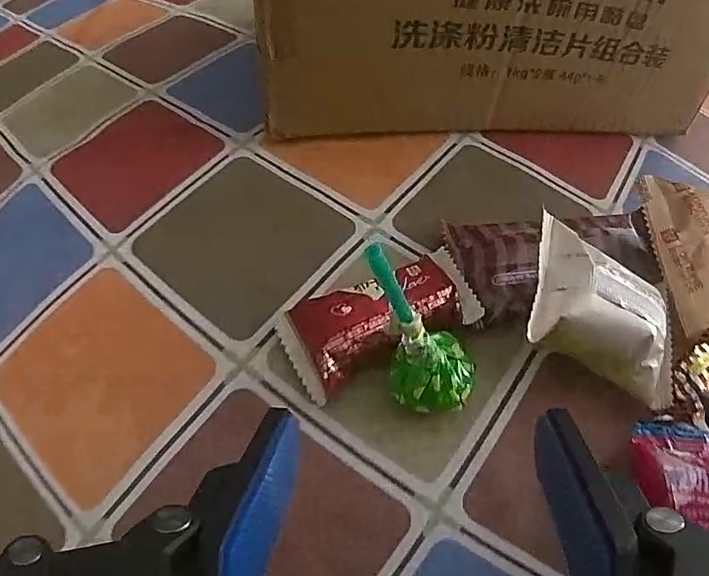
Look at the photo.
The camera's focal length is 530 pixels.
Taking depth into account, point (x=326, y=305) and point (x=676, y=267) are 12.5 centimeters apart.
Relative to the camera, point (x=676, y=267) sits at a depth of 16.4 centimeters.
Between point (x=192, y=131) and point (x=36, y=38), the greater distance from the camera belongs to point (x=36, y=38).
From the camera's viewpoint, the farther of point (x=593, y=17) and point (x=574, y=293) is point (x=593, y=17).
The camera is separated from point (x=326, y=305) by 16.1 centimeters.
The photo places point (x=122, y=442) at a depth of 14.8 centimeters.
Measured in 3D, the distance from point (x=192, y=131) to point (x=574, y=293) is 18.3 centimeters.
